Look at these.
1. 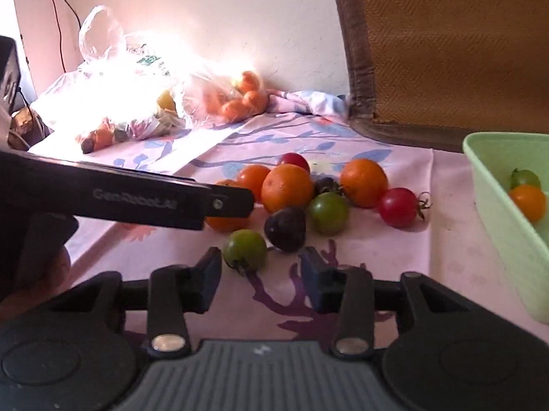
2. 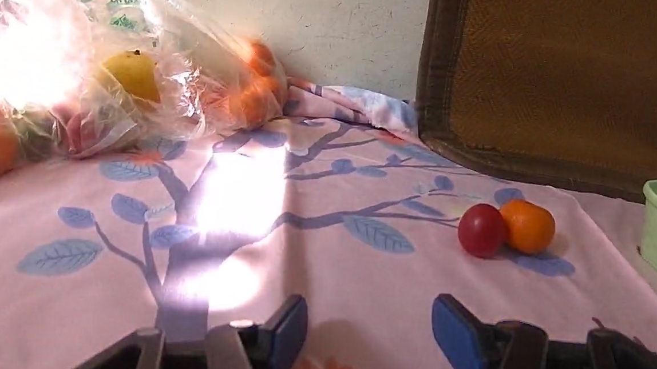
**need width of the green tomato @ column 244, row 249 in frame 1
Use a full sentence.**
The green tomato @ column 244, row 249 in frame 1 is approximately 2.6 cm in width.

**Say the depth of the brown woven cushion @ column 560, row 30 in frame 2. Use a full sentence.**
The picture puts the brown woven cushion @ column 560, row 30 in frame 2 at a depth of 38.8 cm.

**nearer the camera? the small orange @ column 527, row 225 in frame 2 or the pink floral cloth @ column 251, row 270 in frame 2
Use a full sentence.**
Between the small orange @ column 527, row 225 in frame 2 and the pink floral cloth @ column 251, row 270 in frame 2, the lens is nearest to the pink floral cloth.

